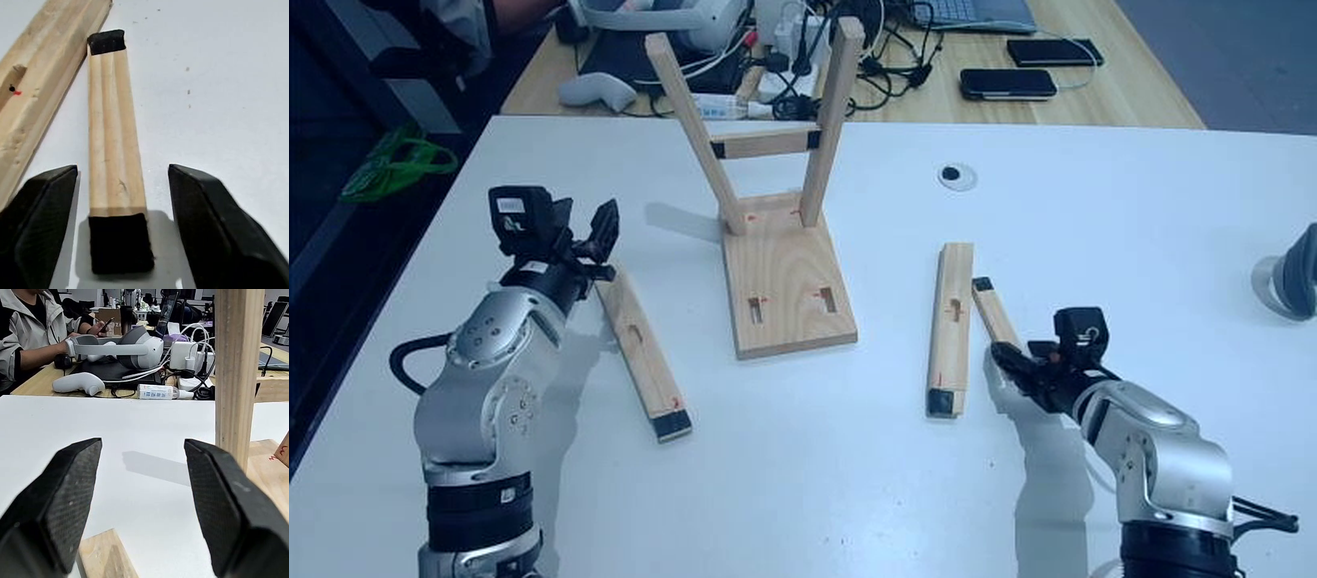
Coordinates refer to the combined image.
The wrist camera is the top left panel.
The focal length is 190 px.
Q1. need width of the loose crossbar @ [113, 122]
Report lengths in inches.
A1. 1.0 in.

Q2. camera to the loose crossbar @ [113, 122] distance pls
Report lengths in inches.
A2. 3.9 in.

